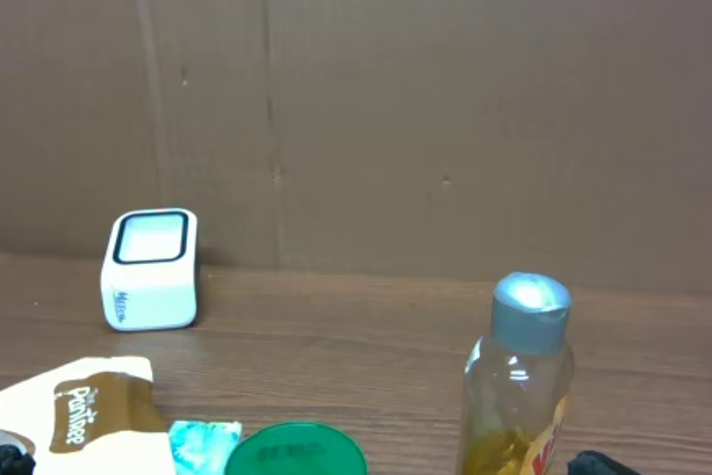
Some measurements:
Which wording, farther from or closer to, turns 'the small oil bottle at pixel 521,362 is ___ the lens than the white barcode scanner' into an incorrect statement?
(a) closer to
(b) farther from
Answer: (b) farther from
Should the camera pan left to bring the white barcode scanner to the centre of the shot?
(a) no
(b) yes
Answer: (b) yes
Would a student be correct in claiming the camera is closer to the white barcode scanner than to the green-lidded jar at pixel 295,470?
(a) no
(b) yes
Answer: (a) no
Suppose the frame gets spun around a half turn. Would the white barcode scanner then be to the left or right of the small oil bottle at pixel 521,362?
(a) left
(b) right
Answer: (b) right
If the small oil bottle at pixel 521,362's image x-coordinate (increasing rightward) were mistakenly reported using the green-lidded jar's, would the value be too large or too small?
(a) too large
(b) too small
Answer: (b) too small
